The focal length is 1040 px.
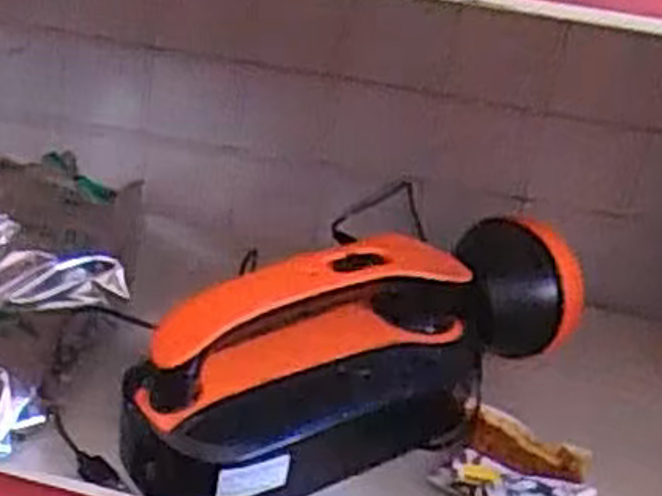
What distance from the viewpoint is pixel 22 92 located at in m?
0.788

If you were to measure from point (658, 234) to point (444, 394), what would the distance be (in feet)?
0.746

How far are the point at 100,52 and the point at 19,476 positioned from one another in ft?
1.122

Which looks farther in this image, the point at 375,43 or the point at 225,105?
the point at 225,105

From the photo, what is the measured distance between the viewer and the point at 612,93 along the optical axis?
0.674 metres

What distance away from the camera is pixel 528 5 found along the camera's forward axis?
0.347 metres

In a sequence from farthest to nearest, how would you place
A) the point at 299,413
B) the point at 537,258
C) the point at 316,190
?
the point at 316,190
the point at 537,258
the point at 299,413

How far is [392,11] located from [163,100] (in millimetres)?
196

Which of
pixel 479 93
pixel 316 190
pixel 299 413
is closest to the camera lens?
pixel 299 413

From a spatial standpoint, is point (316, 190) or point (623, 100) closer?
point (623, 100)

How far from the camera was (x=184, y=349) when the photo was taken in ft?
1.569

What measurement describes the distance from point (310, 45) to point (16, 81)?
0.255 m

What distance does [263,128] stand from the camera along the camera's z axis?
0.743 m

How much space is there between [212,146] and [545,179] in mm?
239

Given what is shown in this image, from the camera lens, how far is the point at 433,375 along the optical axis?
22.86 inches

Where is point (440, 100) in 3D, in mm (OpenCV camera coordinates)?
(72, -99, 705)

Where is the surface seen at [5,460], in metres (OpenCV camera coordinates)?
(-0.161, 0.105, 0.502)

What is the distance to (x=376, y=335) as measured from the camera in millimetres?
562

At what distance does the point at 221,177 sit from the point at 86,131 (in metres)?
0.112

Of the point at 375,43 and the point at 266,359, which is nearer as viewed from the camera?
the point at 266,359

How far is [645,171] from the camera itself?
0.709 metres

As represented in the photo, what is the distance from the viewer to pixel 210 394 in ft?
1.666

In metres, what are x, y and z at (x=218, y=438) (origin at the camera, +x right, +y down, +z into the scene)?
(-0.053, 0.090, 0.493)
